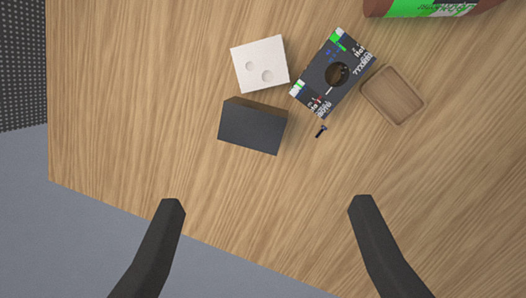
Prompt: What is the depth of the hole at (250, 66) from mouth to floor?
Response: ~0.3 centimeters

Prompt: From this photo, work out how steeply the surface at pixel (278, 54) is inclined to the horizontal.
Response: ~0 degrees

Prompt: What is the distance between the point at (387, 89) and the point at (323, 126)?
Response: ~9.0 centimeters

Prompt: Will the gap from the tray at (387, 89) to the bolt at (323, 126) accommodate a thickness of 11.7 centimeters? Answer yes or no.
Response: No

